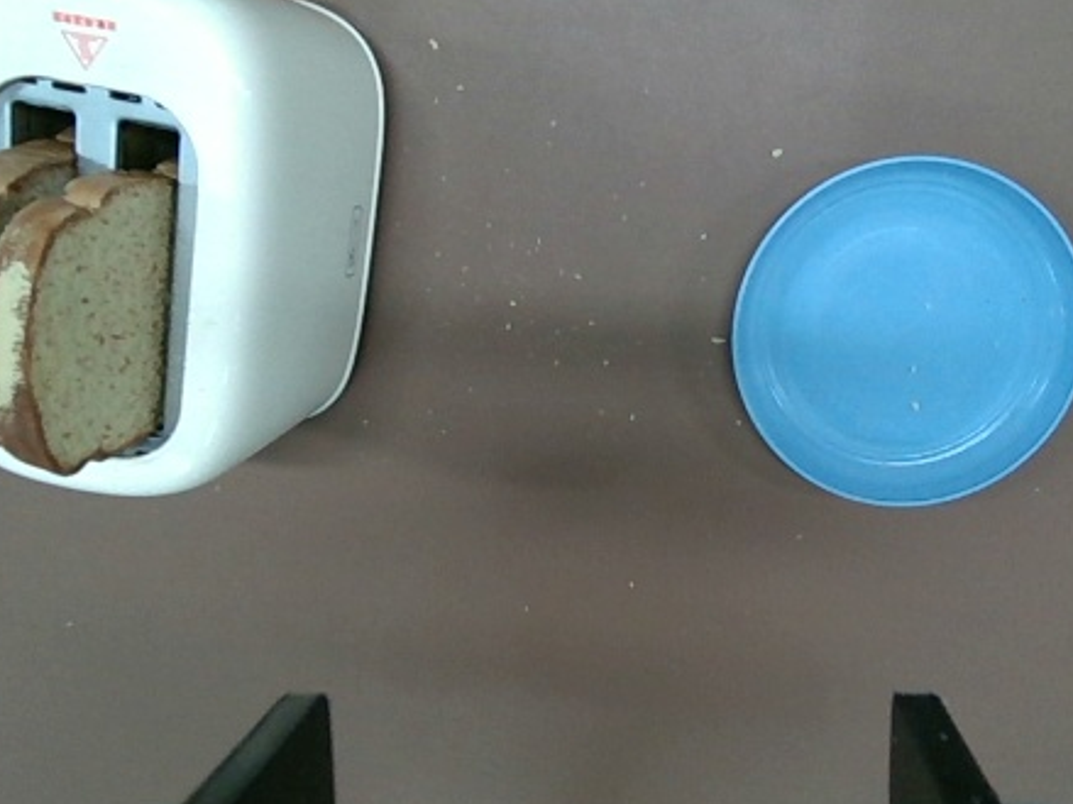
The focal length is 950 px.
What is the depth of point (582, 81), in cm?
51.7
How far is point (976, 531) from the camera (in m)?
0.574
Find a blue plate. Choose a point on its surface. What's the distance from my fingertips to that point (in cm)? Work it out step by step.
Where the fingertips would meet: at (616, 713), depth ≈ 16.4 cm
Blue plate: at (915, 306), depth ≈ 53.8 cm
Ahead = object depth − fingertip depth = 53.8 − 16.4 = 37.4 cm
Right of the fingertips ≈ 14.7 cm
Down from the fingertips ≈ -9.0 cm
Total distance = √(ahead² + right² + down²) = √(37.4² + 14.7² + (-9.0)²) = 41.2 cm
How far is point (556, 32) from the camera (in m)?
0.511
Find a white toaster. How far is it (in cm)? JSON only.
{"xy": [218, 74], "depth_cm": 36.4}
